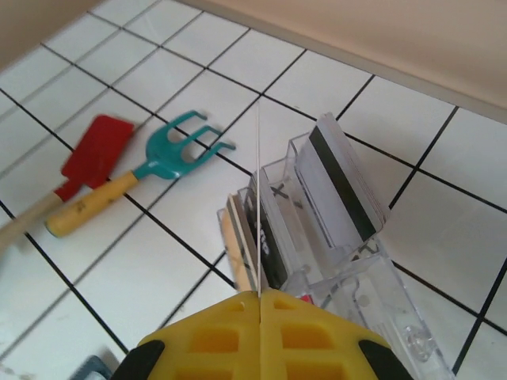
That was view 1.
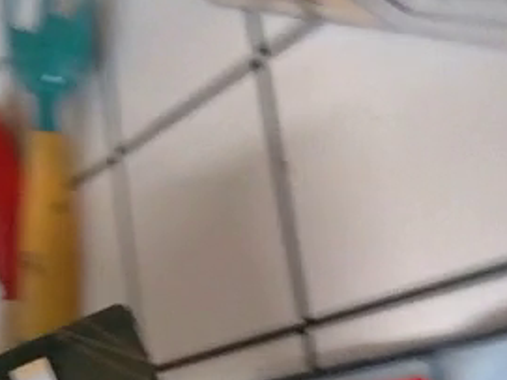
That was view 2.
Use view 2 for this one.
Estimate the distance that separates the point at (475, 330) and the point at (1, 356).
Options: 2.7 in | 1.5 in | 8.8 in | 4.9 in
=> 4.9 in
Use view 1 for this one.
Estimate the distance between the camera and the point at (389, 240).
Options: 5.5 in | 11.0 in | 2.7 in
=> 11.0 in
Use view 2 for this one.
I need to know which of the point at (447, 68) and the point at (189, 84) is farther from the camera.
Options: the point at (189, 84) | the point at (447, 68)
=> the point at (189, 84)
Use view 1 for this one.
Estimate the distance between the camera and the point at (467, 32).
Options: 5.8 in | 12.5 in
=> 12.5 in
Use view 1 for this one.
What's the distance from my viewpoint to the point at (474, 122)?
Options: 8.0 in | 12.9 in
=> 12.9 in
